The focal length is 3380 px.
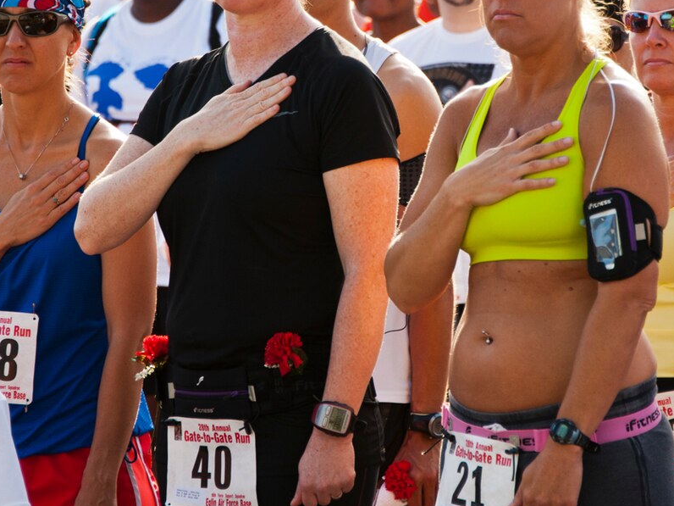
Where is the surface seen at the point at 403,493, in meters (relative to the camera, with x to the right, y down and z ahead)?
(0.16, 0.58, 8.12)

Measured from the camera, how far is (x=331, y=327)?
7.21 meters

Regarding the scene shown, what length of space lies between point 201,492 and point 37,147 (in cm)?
164

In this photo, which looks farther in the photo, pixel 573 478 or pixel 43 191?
pixel 43 191

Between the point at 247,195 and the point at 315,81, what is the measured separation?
0.30 meters

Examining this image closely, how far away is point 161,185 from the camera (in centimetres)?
716

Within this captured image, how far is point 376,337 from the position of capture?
704 centimetres

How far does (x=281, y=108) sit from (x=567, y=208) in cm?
75

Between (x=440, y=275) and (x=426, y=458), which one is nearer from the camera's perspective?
(x=440, y=275)

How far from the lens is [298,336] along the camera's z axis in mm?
7106

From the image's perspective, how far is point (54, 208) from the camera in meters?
8.16

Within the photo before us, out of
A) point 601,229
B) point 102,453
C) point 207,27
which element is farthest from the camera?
point 207,27

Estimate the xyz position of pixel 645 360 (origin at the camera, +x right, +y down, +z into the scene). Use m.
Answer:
(0.64, 0.22, 7.01)

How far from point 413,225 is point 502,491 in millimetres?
608

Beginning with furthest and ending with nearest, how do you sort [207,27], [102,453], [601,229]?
[207,27] → [102,453] → [601,229]

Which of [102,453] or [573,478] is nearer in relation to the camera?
[573,478]

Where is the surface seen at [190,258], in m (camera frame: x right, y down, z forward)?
(-0.31, 0.01, 7.26)

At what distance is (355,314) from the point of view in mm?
7011

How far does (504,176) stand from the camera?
6705 millimetres

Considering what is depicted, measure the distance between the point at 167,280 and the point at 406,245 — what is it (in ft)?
12.2

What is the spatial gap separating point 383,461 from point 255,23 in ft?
4.59

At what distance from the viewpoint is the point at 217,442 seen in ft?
23.4

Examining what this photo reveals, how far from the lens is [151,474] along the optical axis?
968 centimetres
